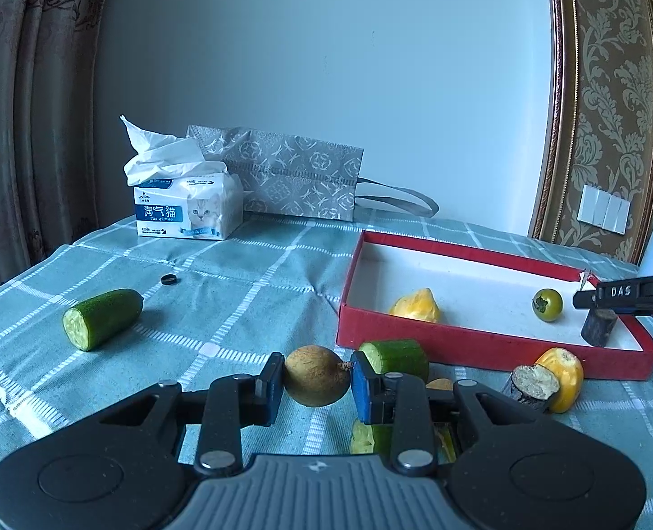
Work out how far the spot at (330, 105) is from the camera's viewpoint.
74.5 cm

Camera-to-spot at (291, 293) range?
30.4 cm

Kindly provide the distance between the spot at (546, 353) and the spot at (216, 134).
52.6 cm

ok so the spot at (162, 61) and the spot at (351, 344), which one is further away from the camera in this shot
The spot at (162, 61)

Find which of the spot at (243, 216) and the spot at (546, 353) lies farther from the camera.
The spot at (243, 216)

